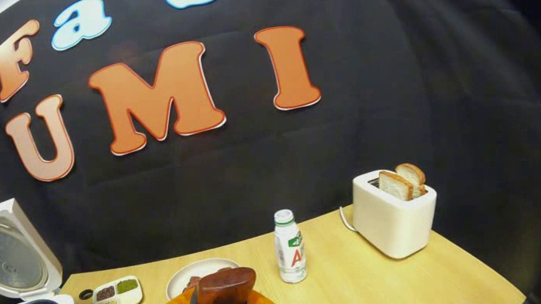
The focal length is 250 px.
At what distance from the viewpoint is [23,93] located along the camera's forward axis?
0.53 metres

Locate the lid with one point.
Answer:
(4, 255)

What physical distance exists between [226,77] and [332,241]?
609 mm

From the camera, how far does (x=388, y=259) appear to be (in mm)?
491

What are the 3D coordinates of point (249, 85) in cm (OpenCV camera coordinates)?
(-5.5, -22.8, 72.4)

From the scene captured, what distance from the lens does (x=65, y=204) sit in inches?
25.04

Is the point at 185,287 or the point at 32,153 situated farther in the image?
the point at 32,153

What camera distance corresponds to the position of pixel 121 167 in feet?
2.20

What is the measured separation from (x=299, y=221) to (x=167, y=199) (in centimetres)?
45.4

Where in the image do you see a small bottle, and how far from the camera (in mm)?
(290, 247), 469 mm

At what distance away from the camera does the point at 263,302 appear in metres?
0.10

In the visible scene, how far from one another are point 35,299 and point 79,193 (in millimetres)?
472

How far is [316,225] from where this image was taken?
73.8cm

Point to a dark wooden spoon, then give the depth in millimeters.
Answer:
[224, 286], 96 millimeters

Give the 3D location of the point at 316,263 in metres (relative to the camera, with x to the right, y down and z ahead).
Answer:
(0.127, 0.302, 0.551)

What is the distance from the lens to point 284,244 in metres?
0.47

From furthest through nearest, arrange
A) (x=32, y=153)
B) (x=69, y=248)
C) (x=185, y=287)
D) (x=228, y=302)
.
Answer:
1. (x=69, y=248)
2. (x=32, y=153)
3. (x=185, y=287)
4. (x=228, y=302)

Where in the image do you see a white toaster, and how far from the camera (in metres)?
(393, 213), 0.463 metres

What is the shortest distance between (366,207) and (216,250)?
18.61 inches

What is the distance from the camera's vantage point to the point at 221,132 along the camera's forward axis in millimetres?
726

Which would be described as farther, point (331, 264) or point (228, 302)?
point (331, 264)
